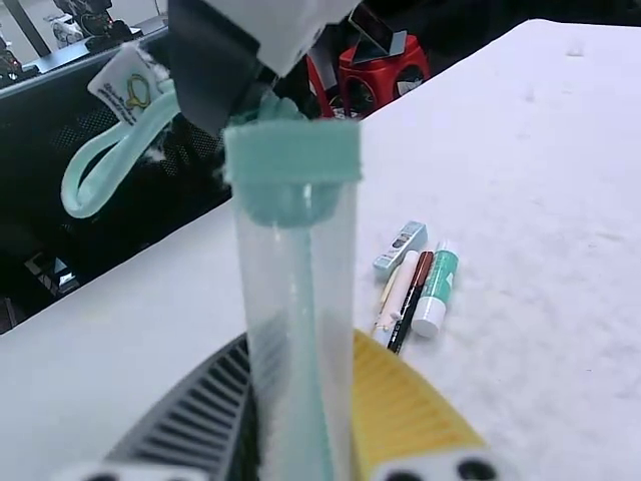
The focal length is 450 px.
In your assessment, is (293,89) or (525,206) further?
(293,89)

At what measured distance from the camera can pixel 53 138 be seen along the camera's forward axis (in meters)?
0.490

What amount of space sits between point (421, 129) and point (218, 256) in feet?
0.894

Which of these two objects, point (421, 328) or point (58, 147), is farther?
point (58, 147)

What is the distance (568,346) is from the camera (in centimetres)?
27.6

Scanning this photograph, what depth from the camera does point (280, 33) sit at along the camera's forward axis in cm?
11.1

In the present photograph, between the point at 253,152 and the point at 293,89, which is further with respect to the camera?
the point at 293,89

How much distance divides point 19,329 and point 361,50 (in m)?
1.605

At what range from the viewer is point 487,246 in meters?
0.359

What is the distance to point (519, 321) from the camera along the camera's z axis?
0.299 m

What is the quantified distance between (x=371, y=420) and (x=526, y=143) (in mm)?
404

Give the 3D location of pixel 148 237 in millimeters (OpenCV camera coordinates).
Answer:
(-248, -5, 654)

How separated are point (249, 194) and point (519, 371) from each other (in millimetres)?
230

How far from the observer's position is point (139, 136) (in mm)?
201

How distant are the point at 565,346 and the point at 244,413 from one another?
0.229 metres

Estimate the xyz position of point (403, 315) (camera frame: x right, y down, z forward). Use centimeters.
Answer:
(5.9, 5.2, 32.3)

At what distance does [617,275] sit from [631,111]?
224 millimetres

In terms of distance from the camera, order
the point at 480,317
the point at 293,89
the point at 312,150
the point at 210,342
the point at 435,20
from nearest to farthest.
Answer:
1. the point at 312,150
2. the point at 480,317
3. the point at 210,342
4. the point at 293,89
5. the point at 435,20

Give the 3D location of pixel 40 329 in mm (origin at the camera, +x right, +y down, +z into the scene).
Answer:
(-275, 86, 446)

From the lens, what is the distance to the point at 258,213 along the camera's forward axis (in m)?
0.115

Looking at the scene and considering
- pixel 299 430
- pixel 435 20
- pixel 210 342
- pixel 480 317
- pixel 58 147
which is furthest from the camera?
pixel 435 20

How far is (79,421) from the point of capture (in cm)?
34.5

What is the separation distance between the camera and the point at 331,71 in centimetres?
203.1
